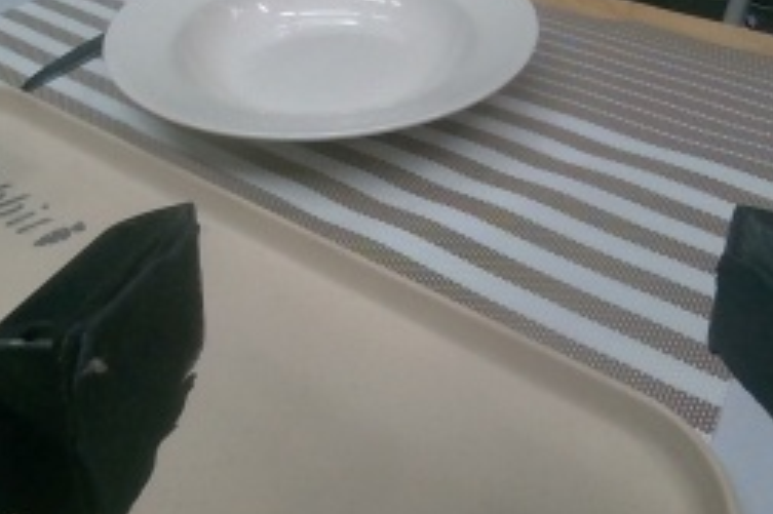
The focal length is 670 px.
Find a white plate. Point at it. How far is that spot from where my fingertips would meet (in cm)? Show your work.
Where the fingertips would meet: at (443, 248), depth ≈ 11.2 cm
White plate: at (321, 38), depth ≈ 37.7 cm
Forward = object depth - fingertip depth = 37.7 - 11.2 = 26.5 cm
Right of the fingertips ≈ -4.7 cm
Down from the fingertips ≈ -10.2 cm
Distance = √(forward² + right² + down²) = √(26.5² + (-4.7)² + (-10.2)²) = 28.8 cm
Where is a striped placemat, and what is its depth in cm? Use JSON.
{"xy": [546, 201], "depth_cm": 28.2}
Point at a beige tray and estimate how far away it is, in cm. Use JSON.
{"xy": [398, 447], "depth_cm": 19.8}
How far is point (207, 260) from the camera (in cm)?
25.7
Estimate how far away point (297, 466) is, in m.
0.20
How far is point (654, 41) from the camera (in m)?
0.39
